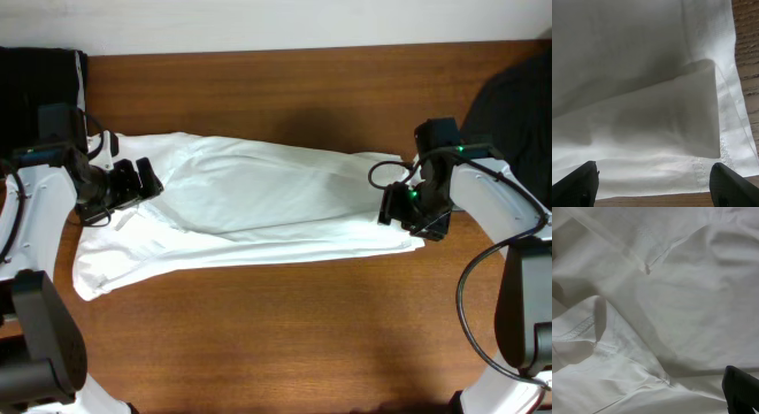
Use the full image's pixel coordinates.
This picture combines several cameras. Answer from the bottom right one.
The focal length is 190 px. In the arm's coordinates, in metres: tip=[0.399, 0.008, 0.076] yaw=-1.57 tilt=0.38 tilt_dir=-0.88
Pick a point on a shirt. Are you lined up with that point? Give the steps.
Shirt: pixel (709, 293)
Where the gripper would land: (608, 331)
Error right in the image ≈ 0.113 m
Error up in the image ≈ 0.029 m
Image right, in the arm's axes = (cos(yaw), sin(yaw)) = (cos(-1.57), sin(-1.57)) = (0.001, -1.000)
Image up, in the arm's axes = (-sin(yaw), cos(yaw)) = (1.000, 0.001)
Move = error right · image right + error up · image up = 0.113 · (0.001, -1.000) + 0.029 · (1.000, 0.001) = (0.029, -0.113) m
New position = tip + move = (0.399, 0.008) + (0.029, -0.113) = (0.428, -0.105) m
Length of the move = √(0.029² + (-0.113)²) = 0.117 m
Lined up (within 0.02 m)? 0.117 ≥ 0.02, so no
